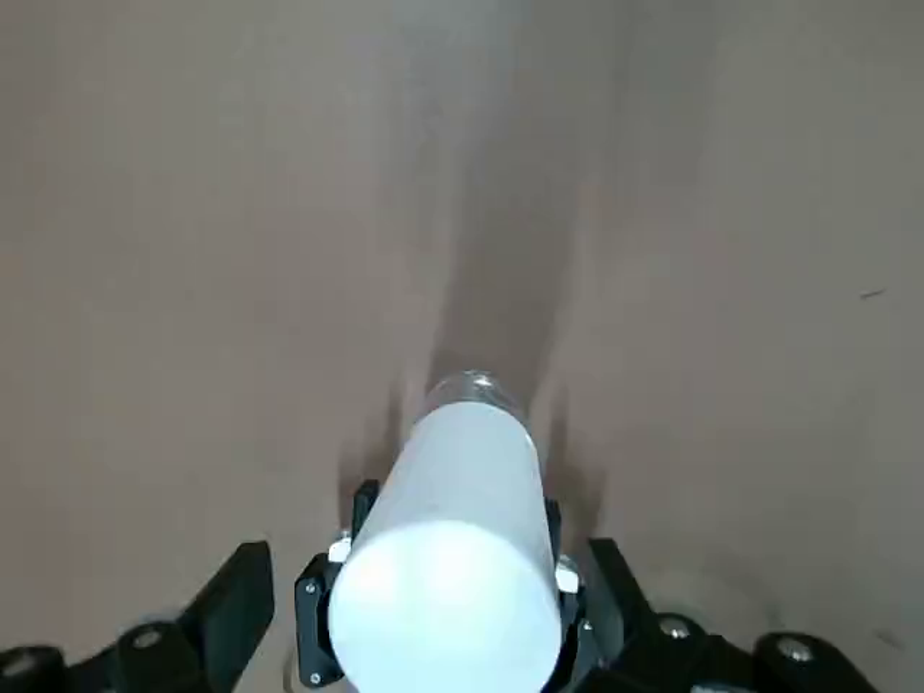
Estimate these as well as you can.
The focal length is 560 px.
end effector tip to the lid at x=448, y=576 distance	2.4 cm
